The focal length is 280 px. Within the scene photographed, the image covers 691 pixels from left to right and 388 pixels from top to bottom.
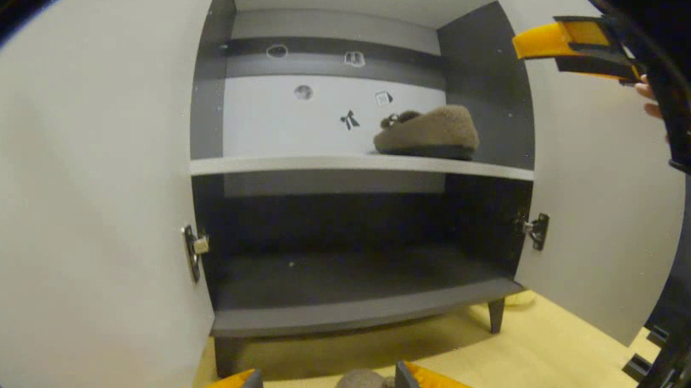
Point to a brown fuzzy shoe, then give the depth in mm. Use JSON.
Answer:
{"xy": [429, 133], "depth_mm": 322}

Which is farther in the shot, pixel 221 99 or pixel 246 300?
pixel 221 99

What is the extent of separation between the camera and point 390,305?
289 millimetres

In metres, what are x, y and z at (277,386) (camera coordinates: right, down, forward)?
(-0.080, 0.267, 0.246)

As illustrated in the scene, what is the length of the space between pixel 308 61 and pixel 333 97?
10.2 cm

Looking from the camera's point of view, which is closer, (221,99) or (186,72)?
(186,72)

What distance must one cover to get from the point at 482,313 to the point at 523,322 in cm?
8.8

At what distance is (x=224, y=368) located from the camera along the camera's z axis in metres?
0.25

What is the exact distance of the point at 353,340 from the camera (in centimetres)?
35.9

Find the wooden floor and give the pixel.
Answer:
(540, 342)

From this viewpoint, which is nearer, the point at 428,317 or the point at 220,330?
the point at 220,330

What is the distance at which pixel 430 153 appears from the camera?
0.33m

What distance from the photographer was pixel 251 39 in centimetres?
44.0

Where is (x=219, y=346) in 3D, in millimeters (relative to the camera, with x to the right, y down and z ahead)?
(-152, 205, 253)

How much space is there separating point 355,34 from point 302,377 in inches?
28.61

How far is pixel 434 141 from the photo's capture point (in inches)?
12.59

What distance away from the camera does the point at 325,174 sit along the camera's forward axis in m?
0.52

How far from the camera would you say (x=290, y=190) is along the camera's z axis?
50.6 cm

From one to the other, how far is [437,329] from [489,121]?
1.420 feet

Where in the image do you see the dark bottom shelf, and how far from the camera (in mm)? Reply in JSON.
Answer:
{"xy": [353, 283], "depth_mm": 352}
